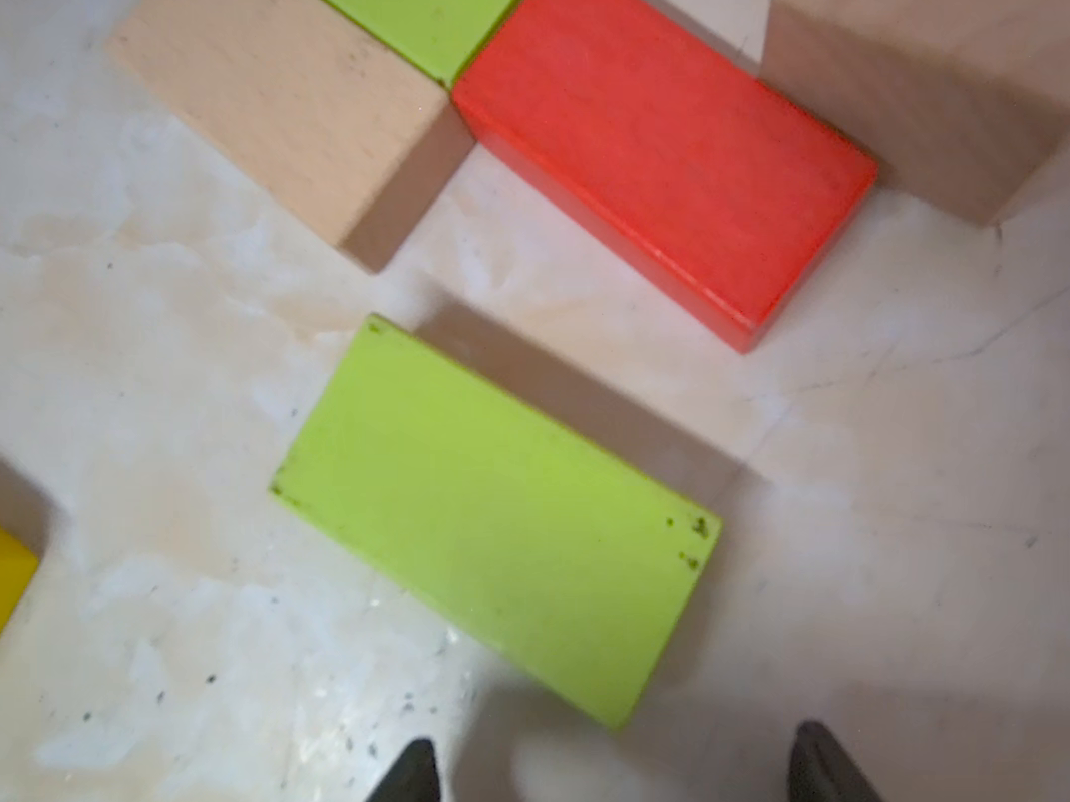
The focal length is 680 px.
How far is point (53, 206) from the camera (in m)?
0.130
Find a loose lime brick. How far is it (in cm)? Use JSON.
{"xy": [499, 517], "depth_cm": 9.5}
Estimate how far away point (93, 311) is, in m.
0.125
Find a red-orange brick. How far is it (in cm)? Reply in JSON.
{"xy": [666, 140], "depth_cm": 9.9}
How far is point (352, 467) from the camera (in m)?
0.098
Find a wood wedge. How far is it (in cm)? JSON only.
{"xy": [962, 42], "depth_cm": 8.1}
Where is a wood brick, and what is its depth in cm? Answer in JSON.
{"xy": [283, 82], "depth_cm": 11.0}
